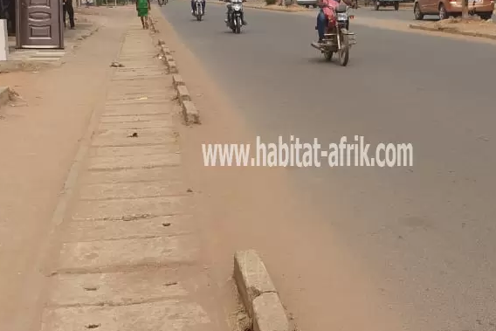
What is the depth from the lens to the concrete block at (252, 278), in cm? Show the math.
Edge pixels: (249, 250), (250, 314)
True size across the view ≈ 33.0 cm
Size in the image = sqrt((250 - 249)^2 + (314 - 250)^2) = 64 px
Focal length ≈ 820 px
Distance from the camera = focal length * true size / size in the image = 820 * 33.0 / 64 = 422.8 cm
